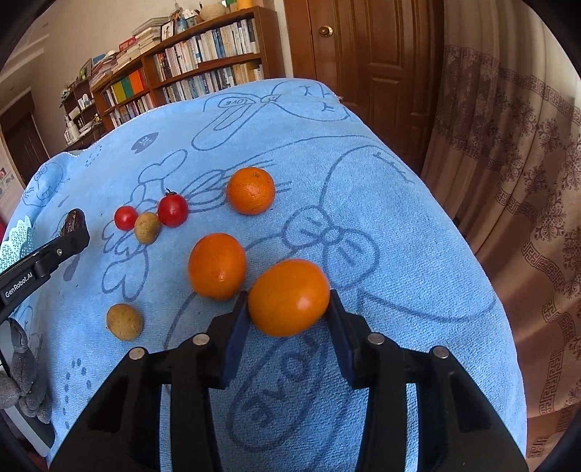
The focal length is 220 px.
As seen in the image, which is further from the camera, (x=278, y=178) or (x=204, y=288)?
(x=278, y=178)

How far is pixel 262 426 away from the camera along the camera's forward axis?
0.083 metres

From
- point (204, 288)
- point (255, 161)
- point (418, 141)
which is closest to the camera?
point (204, 288)

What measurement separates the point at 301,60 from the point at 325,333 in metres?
1.322

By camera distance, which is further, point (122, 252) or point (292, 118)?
point (292, 118)

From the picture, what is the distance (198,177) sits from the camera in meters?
0.224

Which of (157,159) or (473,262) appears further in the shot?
(157,159)

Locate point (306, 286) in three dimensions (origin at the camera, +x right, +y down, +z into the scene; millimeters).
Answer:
(8, 21, 101)

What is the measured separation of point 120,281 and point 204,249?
0.102 m

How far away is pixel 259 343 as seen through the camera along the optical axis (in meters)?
0.114

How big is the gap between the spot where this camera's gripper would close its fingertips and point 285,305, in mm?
32

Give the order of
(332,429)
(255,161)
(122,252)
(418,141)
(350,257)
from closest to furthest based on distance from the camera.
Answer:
(332,429) < (350,257) < (122,252) < (255,161) < (418,141)

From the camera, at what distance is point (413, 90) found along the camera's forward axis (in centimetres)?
85.5

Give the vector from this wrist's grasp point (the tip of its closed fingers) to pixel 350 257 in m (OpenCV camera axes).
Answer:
(0.039, -0.024, 0.012)

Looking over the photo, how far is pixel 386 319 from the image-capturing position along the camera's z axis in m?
0.112

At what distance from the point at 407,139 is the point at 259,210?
1279 mm

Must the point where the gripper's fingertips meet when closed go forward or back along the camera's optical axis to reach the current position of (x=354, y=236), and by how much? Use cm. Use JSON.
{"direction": "forward", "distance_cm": 2.2}

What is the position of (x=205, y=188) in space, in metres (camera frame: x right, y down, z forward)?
(-0.083, -0.051, 0.209)

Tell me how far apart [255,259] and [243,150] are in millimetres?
154

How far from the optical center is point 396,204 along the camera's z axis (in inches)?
6.55

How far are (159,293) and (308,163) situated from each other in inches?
6.98

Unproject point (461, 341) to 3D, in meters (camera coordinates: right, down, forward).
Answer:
(0.102, 0.060, 0.092)

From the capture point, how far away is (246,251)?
0.155 meters

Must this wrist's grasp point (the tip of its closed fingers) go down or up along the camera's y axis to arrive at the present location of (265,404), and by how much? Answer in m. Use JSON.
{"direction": "down", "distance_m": 0.048}

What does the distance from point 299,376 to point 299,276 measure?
0.054 meters

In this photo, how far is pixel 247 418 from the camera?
87mm

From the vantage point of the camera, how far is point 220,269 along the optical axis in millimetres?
119
